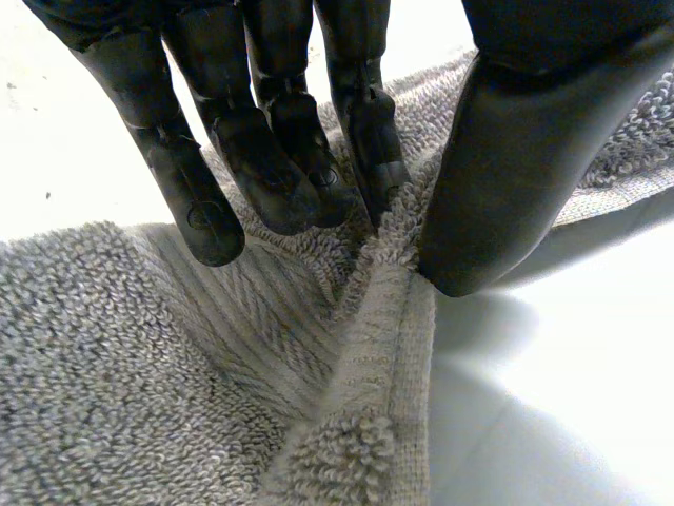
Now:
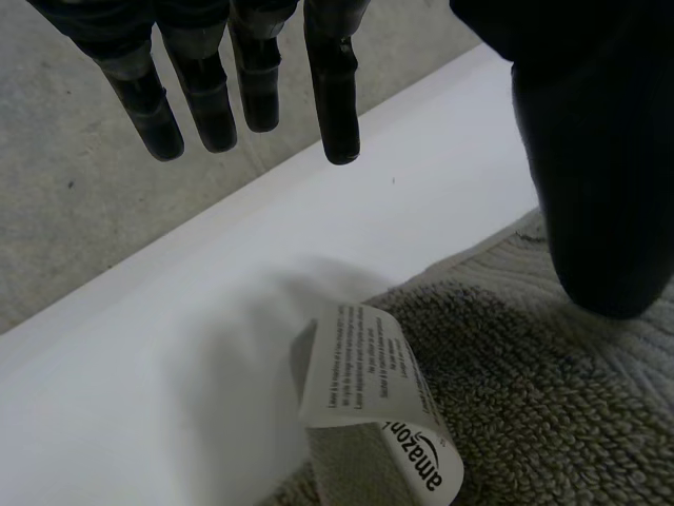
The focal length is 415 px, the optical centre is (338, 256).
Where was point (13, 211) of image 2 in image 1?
out of view
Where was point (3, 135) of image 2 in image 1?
out of view
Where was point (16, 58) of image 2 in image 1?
out of view
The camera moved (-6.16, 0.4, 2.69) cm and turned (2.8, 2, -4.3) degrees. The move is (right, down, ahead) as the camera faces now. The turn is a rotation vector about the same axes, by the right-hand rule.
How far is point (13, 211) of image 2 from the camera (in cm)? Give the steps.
Match in image 1: out of view, so can't triangulate
Depth ≈ 42.1 cm
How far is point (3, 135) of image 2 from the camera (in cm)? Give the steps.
Match in image 1: out of view, so can't triangulate
Depth ≈ 40.9 cm
